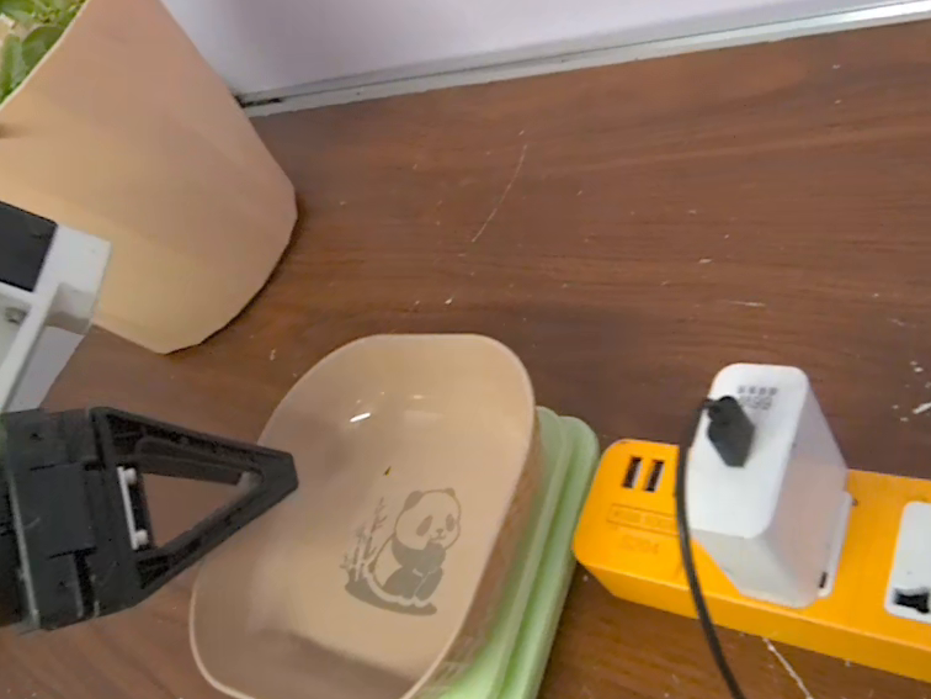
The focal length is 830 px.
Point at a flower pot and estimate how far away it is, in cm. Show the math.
Location: (126, 148)
Edges: (14, 93), (211, 331)
Apparent span = sqrt((211 - 14)^2 + (331 - 93)^2) = 309 px
Actual span ≈ 17.8 cm
Distance from the camera = focal length * actual span / apparent span = 830 * 17.8 / 309 = 47.8 cm
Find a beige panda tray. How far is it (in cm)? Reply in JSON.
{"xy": [339, 615], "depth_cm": 34.1}
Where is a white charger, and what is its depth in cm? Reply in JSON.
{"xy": [773, 502], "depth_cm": 21.9}
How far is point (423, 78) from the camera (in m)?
0.616
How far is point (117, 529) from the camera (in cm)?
27.6
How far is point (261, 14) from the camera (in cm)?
65.5
